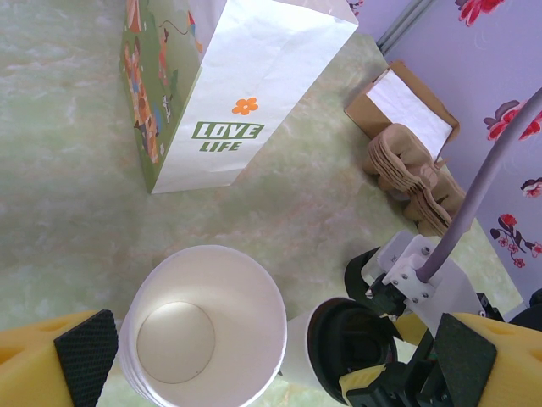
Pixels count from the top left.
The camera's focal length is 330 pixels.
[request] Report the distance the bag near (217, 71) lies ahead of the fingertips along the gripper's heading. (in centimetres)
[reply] Around 20.3 centimetres
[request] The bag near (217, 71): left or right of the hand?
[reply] Left
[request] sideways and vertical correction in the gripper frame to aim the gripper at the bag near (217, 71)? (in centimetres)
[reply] 4.7 centimetres left, 3.6 centimetres up
